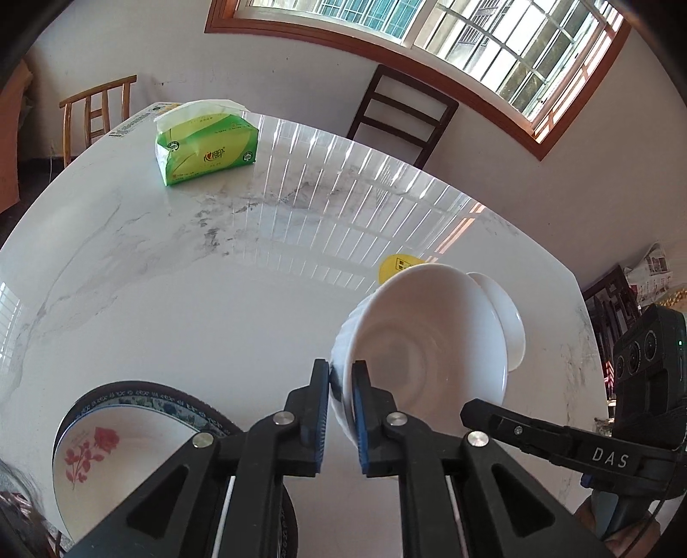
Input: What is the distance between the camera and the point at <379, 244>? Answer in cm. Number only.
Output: 32.1
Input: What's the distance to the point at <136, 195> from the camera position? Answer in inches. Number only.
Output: 9.4
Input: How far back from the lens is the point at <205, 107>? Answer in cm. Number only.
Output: 23.5
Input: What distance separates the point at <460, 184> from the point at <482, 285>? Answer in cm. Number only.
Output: 99.4
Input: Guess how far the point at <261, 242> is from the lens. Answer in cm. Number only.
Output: 26.4
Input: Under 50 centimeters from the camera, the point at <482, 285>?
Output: Yes.
